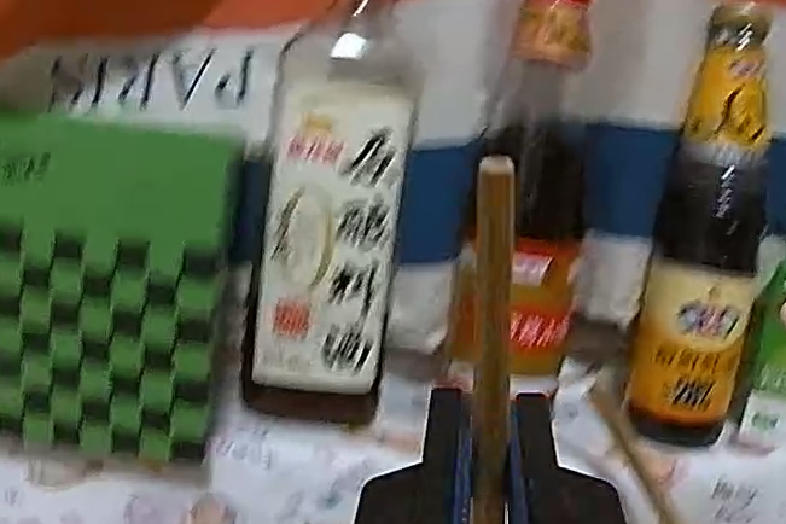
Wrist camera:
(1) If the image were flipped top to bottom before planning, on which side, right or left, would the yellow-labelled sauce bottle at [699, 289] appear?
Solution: right
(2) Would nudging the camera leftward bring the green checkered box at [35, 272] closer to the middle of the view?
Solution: yes
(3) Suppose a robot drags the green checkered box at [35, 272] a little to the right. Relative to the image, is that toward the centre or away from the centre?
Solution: toward the centre
